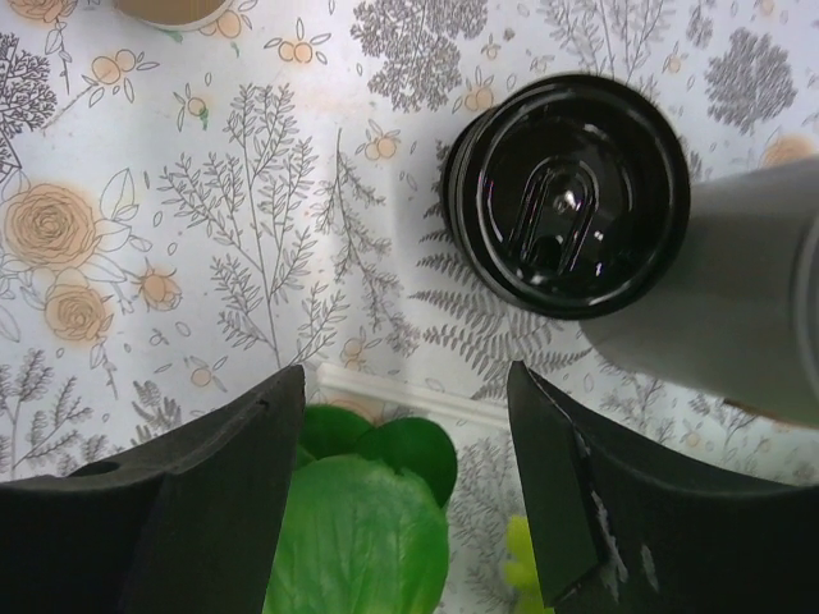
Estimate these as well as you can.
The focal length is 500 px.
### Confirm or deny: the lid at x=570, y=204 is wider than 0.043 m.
Yes.

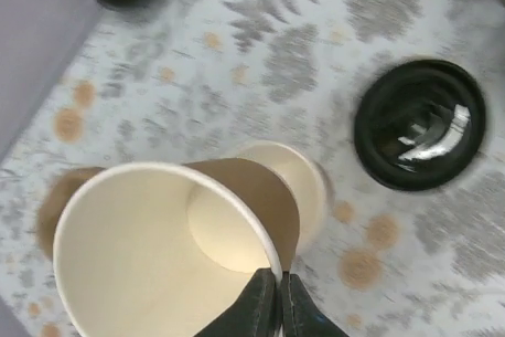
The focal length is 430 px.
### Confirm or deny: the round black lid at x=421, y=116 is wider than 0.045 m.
Yes.

